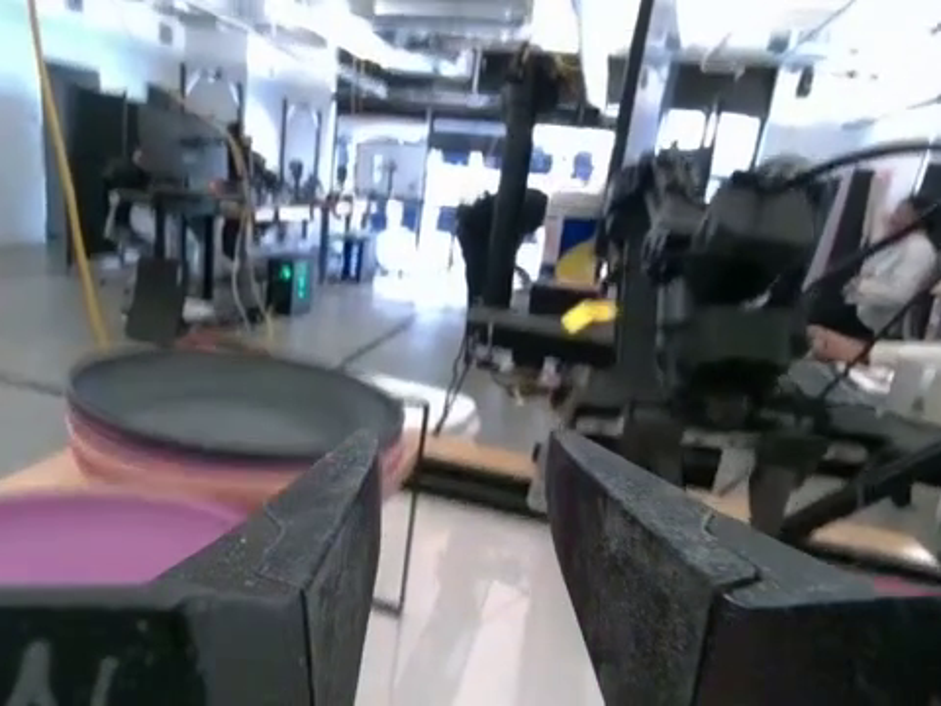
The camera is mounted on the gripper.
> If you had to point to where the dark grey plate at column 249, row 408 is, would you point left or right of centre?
Left.
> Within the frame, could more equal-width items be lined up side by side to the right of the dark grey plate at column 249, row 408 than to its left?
Yes.
